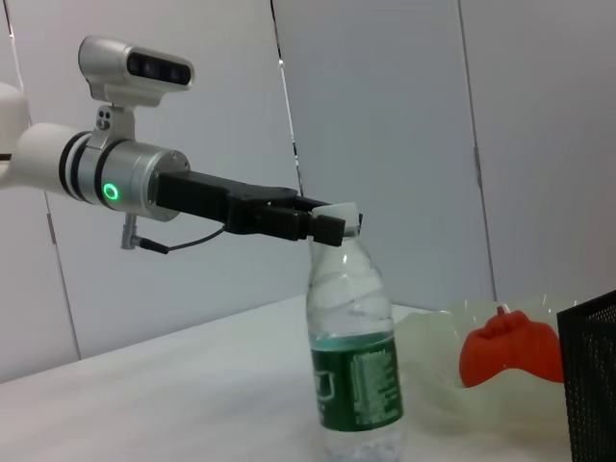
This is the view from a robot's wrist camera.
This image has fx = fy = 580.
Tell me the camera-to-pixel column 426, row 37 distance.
~69.7 centimeters
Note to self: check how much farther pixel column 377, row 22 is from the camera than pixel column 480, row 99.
~11.3 centimeters
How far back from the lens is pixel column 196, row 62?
~90.8 centimeters
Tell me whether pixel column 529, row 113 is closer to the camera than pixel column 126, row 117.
No
